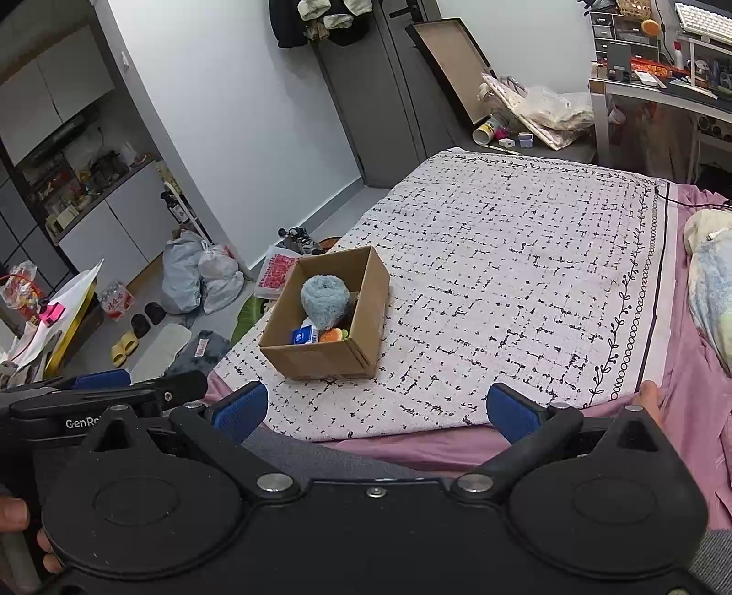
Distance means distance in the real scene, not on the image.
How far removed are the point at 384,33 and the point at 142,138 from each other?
192.4 centimetres

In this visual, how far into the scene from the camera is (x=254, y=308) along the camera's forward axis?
143.3 cm

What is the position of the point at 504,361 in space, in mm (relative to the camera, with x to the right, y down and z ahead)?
(165, 76, 411)

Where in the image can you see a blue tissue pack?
(304, 337)

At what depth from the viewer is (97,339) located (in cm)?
182.6

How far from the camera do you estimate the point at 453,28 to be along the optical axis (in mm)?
924

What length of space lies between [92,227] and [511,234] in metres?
2.499

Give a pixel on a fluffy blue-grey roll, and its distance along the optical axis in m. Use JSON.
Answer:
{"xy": [324, 300], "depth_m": 0.512}

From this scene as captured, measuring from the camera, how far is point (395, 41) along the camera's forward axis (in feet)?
3.803

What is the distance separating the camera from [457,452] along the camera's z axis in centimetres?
34.6

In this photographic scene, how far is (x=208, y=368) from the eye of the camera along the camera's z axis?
4.089ft

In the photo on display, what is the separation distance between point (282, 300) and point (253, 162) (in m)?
1.166

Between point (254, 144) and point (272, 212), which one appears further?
point (272, 212)

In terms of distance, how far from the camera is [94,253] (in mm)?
1765

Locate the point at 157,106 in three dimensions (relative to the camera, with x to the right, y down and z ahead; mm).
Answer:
(-873, -779, 986)

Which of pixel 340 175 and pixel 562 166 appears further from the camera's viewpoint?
pixel 340 175

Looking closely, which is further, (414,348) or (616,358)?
(414,348)

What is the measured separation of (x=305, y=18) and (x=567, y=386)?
148.1 centimetres

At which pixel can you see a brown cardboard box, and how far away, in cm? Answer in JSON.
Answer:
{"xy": [320, 359], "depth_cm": 45.4}

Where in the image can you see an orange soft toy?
(331,335)

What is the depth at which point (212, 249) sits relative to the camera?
4.751 ft
